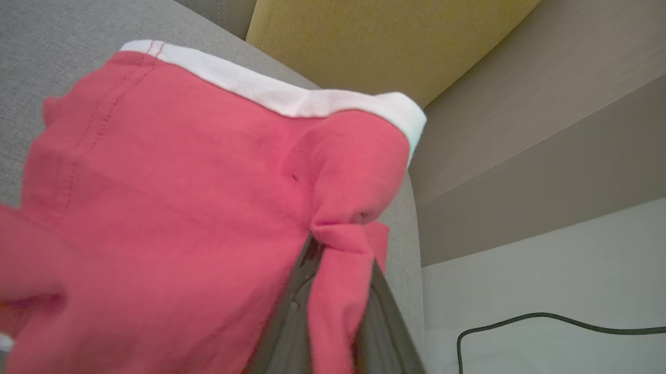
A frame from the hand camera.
Relative to the camera, is the surface at (x=410, y=39) farther off than the surface at (x=542, y=259)?
no
What is the Euclidean distance between the surface at (x=543, y=209) and the surface at (x=410, y=39)?
Roughly 12.5 in.
Please tell me whether the surface at (x=56, y=22) or the surface at (x=537, y=183) is farther from the camera.
The surface at (x=537, y=183) is further away.
Tell me how far into the scene the surface at (x=543, y=209) sits, measured from the camera.
Roughly 15.0 in from the viewpoint.
Which is closer to the camera if you compare the surface at (x=395, y=14) and the surface at (x=494, y=71)?
The surface at (x=395, y=14) is the nearer one.
how far is it the surface at (x=395, y=14) to the surface at (x=537, y=183)
Approximately 11.0 in.
